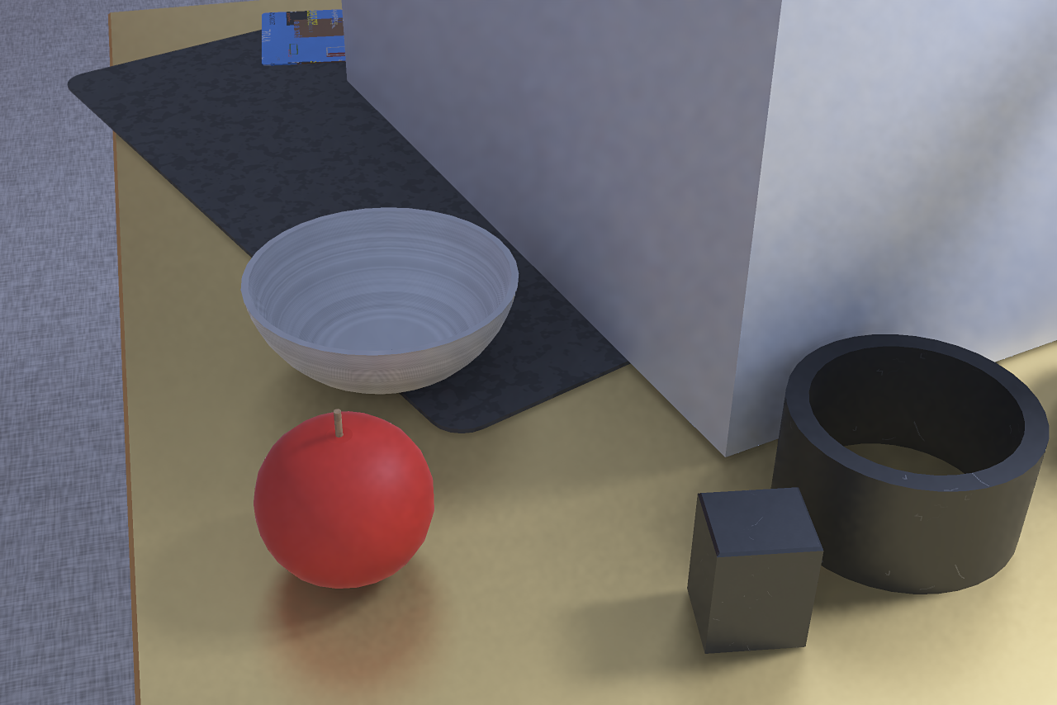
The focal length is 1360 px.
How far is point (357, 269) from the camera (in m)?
0.61
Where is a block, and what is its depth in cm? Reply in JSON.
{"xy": [753, 570], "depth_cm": 43.5}
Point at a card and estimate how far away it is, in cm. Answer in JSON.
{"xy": [302, 37], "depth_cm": 87.6}
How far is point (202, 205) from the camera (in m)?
0.70
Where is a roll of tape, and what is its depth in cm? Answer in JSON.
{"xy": [929, 417], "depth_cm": 53.5}
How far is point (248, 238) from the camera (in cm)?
67.1
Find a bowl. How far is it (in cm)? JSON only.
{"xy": [381, 296], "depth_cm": 61.5}
